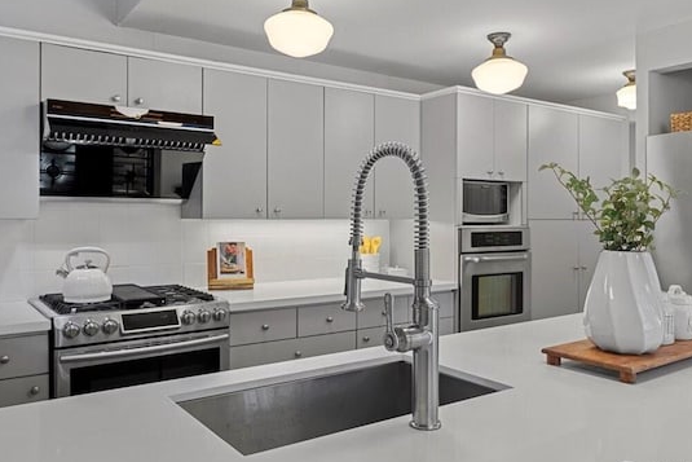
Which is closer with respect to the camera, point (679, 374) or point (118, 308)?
point (679, 374)

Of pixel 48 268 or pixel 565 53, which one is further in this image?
pixel 565 53

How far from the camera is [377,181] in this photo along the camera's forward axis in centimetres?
391

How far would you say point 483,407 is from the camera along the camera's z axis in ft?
4.54

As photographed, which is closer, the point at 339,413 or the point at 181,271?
the point at 339,413

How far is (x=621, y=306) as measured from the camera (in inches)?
65.7

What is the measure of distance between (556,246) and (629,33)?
1593mm

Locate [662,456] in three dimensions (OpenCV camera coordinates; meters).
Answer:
(0.57, 0.41, 1.13)

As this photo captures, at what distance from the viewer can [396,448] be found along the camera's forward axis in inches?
44.6

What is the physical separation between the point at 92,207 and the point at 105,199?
15 centimetres

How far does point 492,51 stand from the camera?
3.77m

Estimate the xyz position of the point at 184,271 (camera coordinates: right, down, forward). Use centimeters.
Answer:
(-93, 23, 347)

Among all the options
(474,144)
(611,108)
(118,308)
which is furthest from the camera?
(611,108)

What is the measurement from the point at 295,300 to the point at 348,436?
1.99 m

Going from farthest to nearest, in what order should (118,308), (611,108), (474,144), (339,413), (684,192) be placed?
(611,108)
(474,144)
(684,192)
(118,308)
(339,413)

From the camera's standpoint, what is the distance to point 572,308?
4.59 m

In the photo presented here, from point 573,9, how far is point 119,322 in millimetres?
2613

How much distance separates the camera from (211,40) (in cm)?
347

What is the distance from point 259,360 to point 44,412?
1786mm

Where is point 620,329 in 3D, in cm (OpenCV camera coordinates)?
(74, 26, 167)

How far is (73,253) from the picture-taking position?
2858 mm

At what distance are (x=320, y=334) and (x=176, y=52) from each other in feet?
5.80

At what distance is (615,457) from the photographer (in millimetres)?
1115
